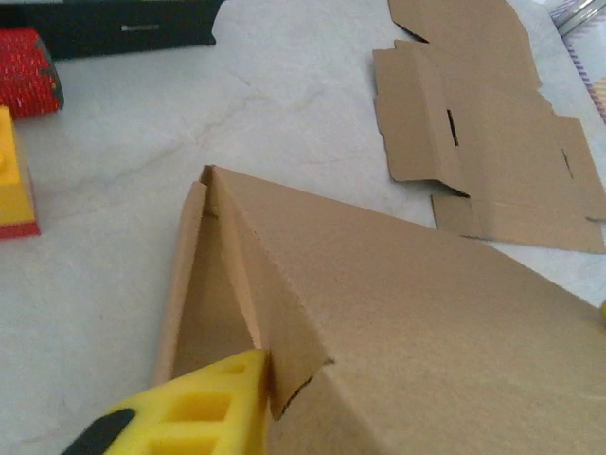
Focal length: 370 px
- Lining up with the red glitter cylinder — what's the left/right and up/down move for the gripper? Measure in mm.
- Approximately 125 millimetres to the left and 57 millimetres up.
- How far forward of the tool tip is the red glitter cylinder, along the tool axis? Measure in mm.
- 115 millimetres more.
- How far left or right should I steer the arm to line up with the cardboard at column 480, row 136? Measure in mm.
- Best guess: 181 millimetres to the right.
- Is the cardboard at column 480, row 136 still farther away than 200 millimetres along the line the tool tip is pointing? (Y/N)
- Y
